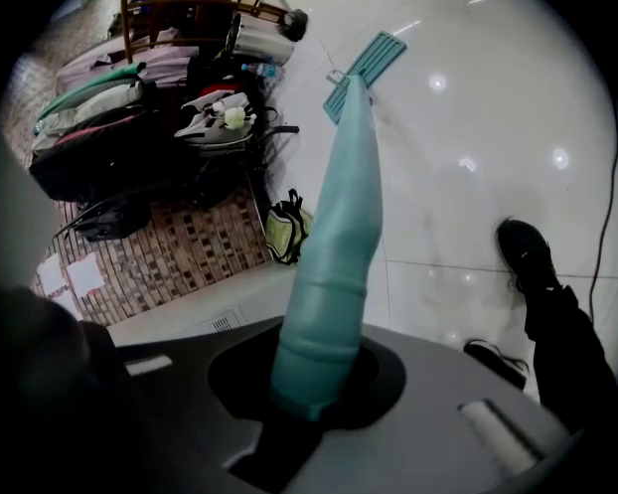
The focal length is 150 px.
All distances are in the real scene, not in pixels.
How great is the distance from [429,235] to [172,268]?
3.931ft

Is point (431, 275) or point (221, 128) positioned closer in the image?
point (431, 275)

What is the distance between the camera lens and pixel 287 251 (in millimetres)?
720

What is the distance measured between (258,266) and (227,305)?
422 millimetres

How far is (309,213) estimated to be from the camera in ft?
2.413

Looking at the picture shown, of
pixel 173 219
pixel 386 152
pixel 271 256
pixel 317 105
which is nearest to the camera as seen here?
pixel 386 152

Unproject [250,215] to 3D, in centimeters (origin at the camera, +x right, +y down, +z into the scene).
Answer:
(-39.2, -21.4, 96.3)

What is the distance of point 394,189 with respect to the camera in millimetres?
390

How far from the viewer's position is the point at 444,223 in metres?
0.312

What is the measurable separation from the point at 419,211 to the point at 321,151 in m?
0.428

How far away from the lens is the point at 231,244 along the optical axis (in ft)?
2.945

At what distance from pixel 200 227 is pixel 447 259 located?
1.143 metres

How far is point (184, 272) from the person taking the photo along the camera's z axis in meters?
0.738

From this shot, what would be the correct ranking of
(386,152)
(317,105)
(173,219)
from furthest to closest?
1. (173,219)
2. (317,105)
3. (386,152)

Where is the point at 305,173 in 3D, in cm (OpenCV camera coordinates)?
(-1.6, -34.3, 65.7)

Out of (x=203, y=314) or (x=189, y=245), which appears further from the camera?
(x=189, y=245)

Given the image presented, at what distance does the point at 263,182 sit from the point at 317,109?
24.47 inches

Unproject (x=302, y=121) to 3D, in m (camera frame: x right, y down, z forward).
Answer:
(-0.028, -0.552, 0.547)

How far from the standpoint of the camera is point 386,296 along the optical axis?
0.525 metres

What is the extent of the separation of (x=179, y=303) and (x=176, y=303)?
0.034 meters

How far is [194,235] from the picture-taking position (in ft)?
2.515

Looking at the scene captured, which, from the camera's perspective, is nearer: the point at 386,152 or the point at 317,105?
the point at 386,152

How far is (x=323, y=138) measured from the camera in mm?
511
